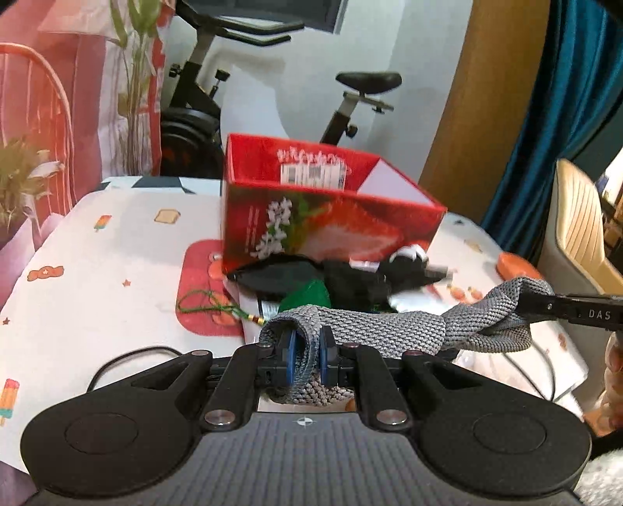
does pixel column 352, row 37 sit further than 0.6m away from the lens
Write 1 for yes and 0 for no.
1

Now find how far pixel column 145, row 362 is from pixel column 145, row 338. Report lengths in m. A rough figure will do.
roughly 0.03m

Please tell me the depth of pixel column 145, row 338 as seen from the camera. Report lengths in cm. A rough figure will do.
About 27cm.

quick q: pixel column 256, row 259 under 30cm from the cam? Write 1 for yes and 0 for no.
0

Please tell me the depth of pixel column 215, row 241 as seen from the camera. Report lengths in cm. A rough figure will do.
It's 43cm away.

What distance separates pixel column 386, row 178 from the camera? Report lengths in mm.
Depth: 530mm.

